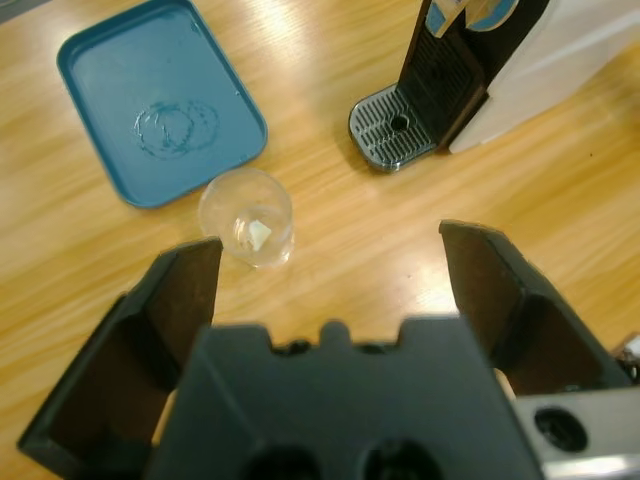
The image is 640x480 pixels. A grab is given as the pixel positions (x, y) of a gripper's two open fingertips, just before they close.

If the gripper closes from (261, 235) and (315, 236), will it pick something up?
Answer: No

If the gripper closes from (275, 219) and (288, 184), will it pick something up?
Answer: Yes

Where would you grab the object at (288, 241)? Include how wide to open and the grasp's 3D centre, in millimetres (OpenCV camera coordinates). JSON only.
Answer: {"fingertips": [[275, 225], [293, 181]], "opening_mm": 42, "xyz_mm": [-36, -48, 251]}

